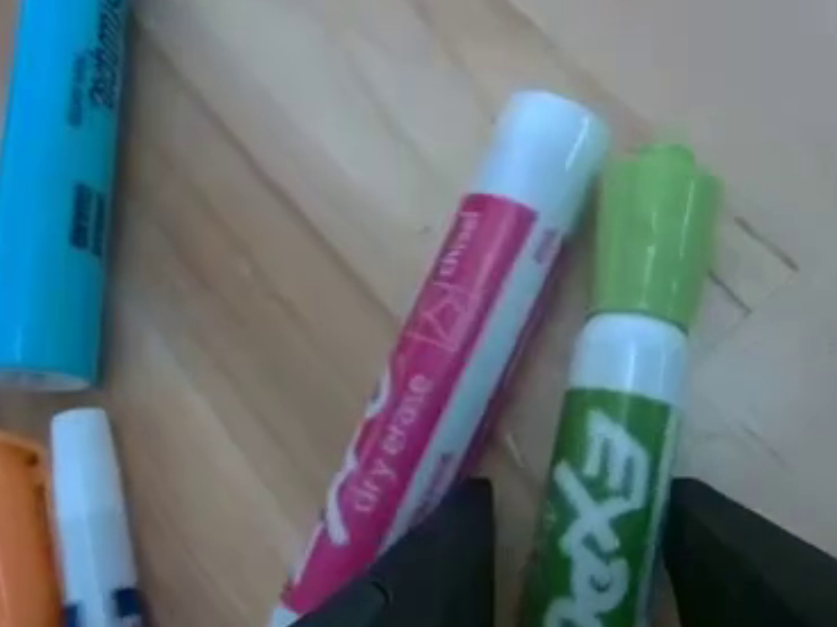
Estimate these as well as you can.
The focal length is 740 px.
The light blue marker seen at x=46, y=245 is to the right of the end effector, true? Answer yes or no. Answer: No
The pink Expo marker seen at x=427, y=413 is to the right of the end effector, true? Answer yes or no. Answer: No
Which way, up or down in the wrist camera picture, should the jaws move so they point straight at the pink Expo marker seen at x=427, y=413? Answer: Up
